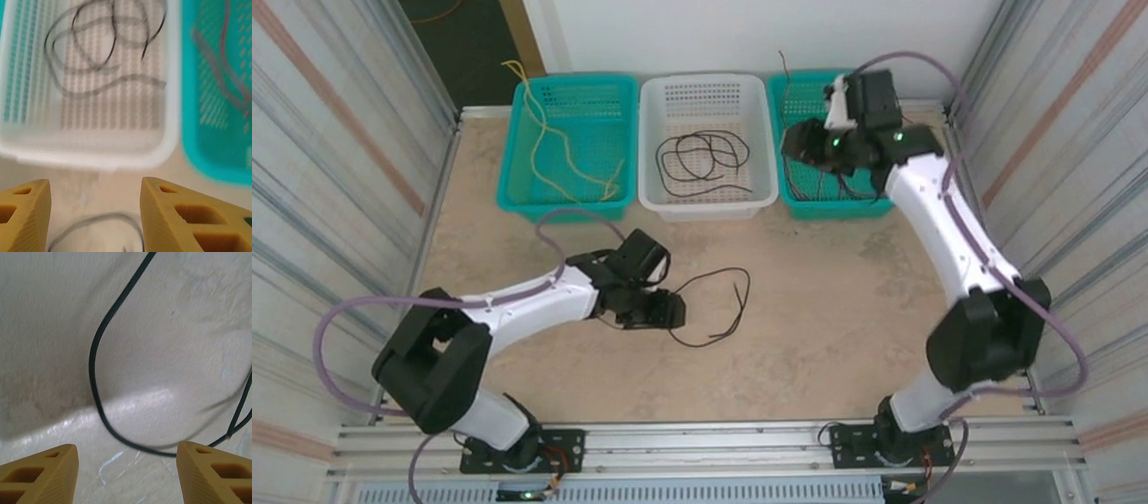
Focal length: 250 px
Hey, is the white basket near (82,152) within 430 mm of your fingertips right now? Answer in JSON.
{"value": true}
